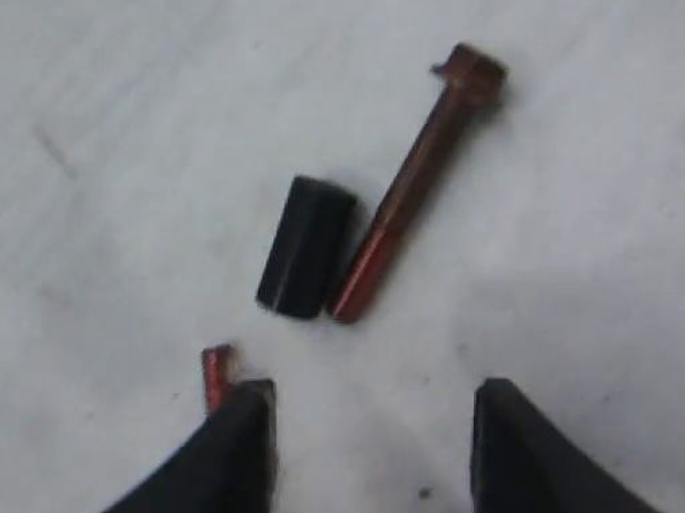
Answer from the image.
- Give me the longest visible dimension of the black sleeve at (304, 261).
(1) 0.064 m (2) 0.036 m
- (2) 0.036 m
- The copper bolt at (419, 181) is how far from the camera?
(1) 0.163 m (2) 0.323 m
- (1) 0.163 m
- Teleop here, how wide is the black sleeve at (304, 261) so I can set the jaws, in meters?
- 0.019 m
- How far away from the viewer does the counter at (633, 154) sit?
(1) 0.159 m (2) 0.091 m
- (1) 0.159 m
